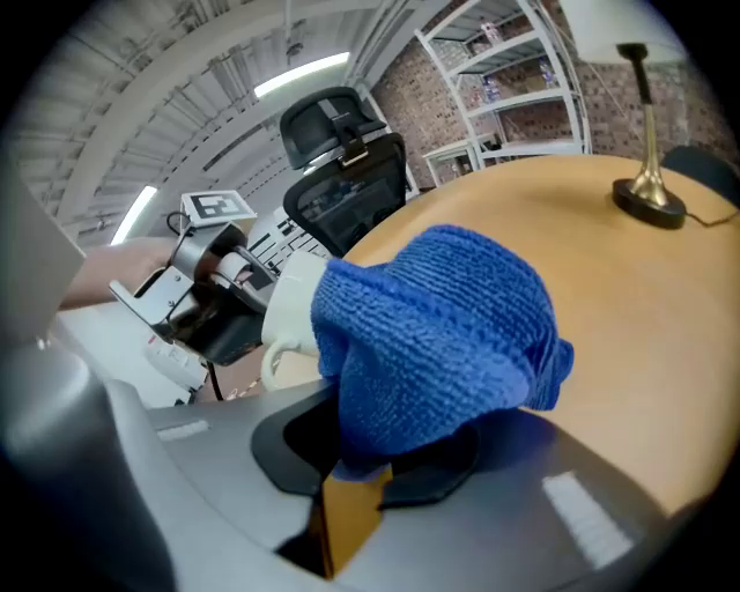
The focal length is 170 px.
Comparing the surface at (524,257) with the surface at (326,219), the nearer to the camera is the surface at (524,257).
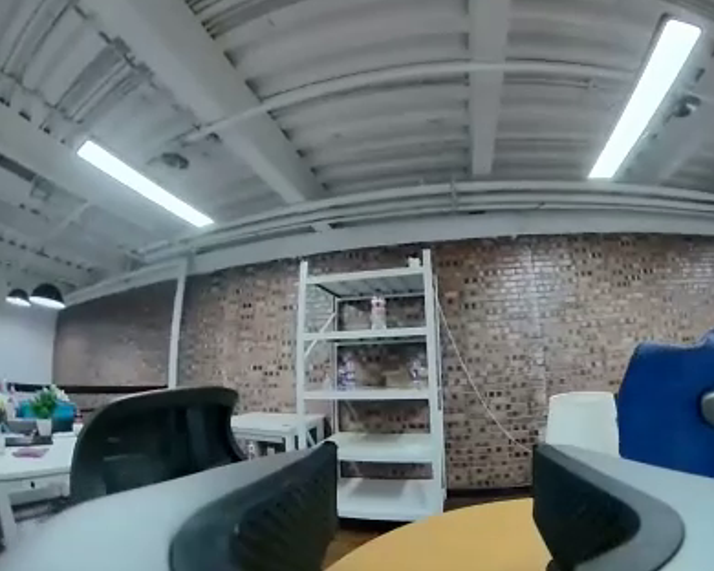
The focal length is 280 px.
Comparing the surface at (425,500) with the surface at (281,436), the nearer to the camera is the surface at (425,500).
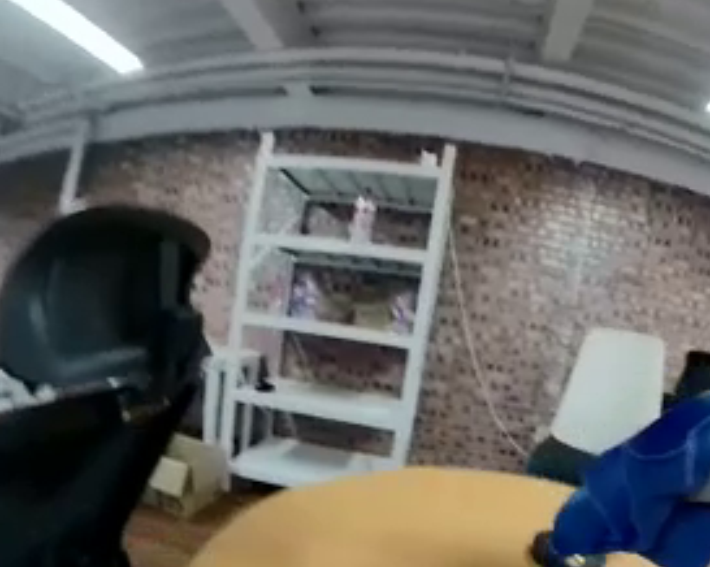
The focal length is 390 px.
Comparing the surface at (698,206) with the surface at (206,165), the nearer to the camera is the surface at (698,206).
